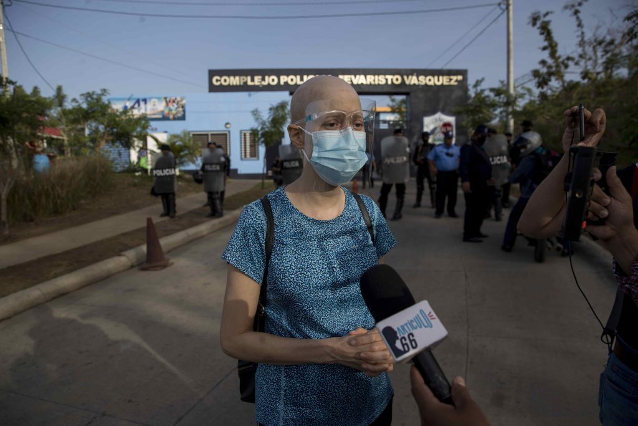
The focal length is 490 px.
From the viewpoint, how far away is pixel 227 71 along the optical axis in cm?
3272

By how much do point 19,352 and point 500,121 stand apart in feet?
61.8

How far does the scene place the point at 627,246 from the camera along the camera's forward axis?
1499 millimetres

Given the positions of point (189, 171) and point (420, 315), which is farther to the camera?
point (189, 171)

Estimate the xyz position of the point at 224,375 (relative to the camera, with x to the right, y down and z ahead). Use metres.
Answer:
(-0.76, 1.32, 3.96)

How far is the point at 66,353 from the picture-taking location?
4.34m

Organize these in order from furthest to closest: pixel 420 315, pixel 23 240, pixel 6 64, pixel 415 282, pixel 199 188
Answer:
pixel 199 188
pixel 6 64
pixel 23 240
pixel 415 282
pixel 420 315

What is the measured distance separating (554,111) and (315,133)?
51.3 ft

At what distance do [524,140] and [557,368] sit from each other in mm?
4337

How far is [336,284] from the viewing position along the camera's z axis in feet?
5.54

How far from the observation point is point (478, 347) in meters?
4.32

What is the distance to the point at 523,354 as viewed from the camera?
4.14 m

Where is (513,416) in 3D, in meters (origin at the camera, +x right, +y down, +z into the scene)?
(1.30, 1.36, 3.27)

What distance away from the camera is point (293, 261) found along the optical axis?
165 cm

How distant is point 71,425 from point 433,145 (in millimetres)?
10315

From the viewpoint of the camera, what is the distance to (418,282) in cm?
618

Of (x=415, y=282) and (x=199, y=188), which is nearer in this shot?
(x=415, y=282)

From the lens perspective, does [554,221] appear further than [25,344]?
No

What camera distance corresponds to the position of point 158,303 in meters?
5.72

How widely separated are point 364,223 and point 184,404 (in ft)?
7.95

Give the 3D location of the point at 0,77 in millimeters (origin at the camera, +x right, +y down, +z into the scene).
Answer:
(-6143, -2623, 9453)

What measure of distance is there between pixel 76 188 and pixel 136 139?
361 inches

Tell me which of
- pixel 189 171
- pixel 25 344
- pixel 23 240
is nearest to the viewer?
pixel 25 344
